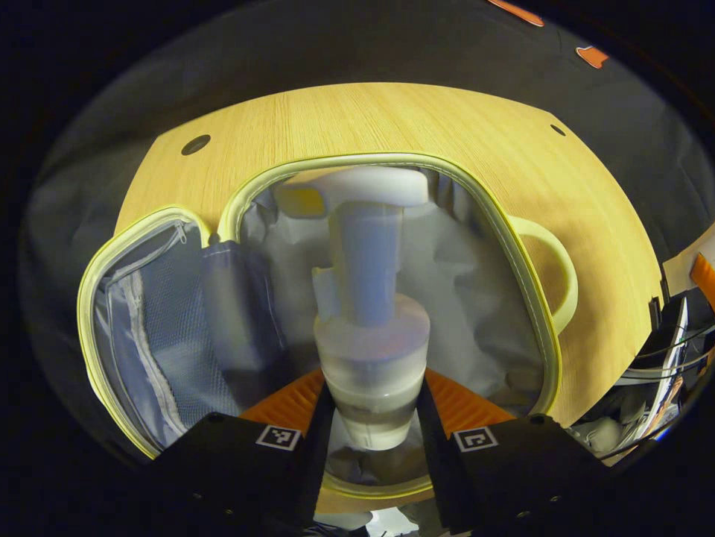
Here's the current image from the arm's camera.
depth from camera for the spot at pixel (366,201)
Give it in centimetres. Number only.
6
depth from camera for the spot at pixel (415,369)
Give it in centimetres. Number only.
9
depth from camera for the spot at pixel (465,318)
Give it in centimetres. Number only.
20
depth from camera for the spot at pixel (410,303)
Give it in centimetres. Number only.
10
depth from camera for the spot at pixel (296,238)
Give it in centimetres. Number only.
23
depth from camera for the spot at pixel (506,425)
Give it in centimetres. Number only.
6
